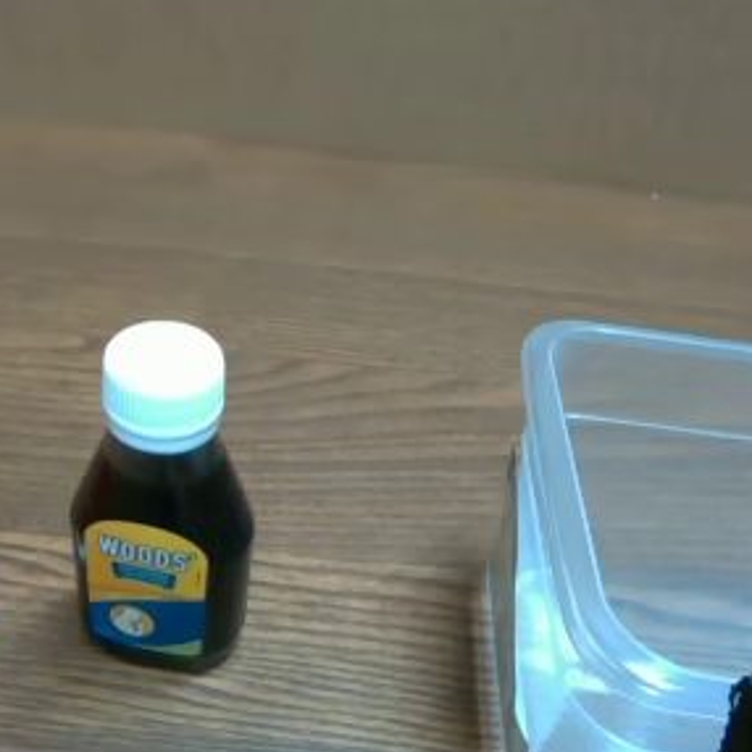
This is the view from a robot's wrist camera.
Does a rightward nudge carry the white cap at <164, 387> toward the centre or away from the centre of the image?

Toward the centre

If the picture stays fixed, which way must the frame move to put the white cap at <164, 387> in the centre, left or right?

Left

